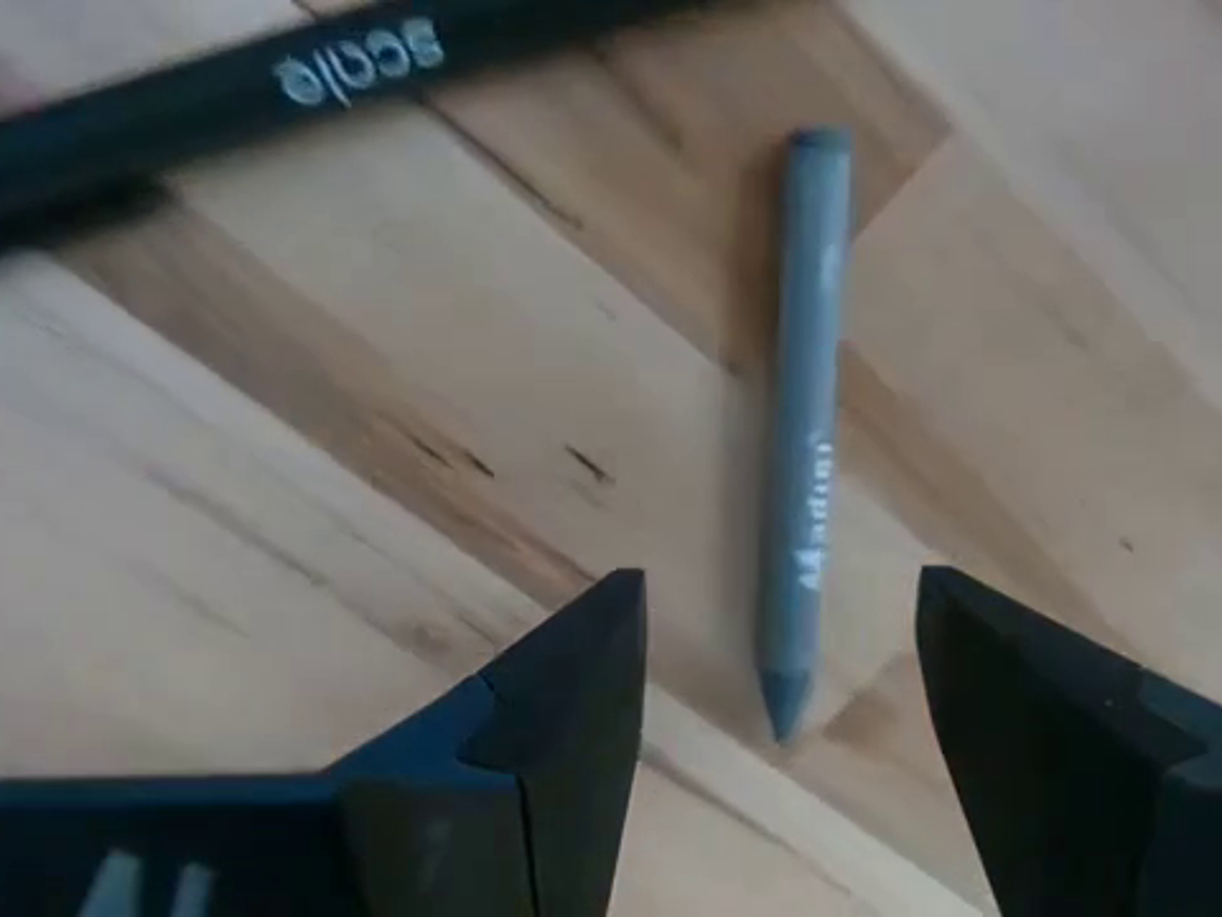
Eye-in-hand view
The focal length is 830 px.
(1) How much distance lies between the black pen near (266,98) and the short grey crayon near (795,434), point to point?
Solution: 3.0 in.
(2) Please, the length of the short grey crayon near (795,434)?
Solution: 3.5 in.
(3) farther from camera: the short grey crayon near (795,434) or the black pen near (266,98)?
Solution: The short grey crayon.
